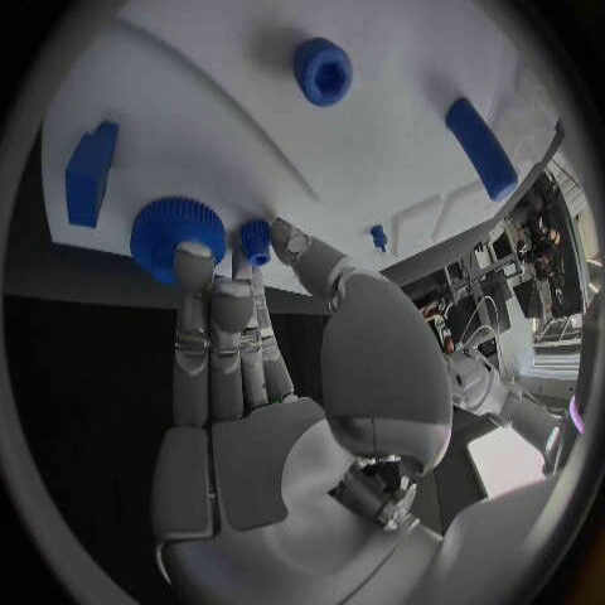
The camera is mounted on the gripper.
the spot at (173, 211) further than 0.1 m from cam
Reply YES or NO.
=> NO
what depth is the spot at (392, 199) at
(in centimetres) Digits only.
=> 11.7
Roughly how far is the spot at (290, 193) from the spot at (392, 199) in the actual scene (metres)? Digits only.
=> 0.086
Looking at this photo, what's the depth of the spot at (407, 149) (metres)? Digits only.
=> 0.072
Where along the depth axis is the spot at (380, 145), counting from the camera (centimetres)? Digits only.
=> 6.9
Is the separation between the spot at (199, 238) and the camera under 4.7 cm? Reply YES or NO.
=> NO
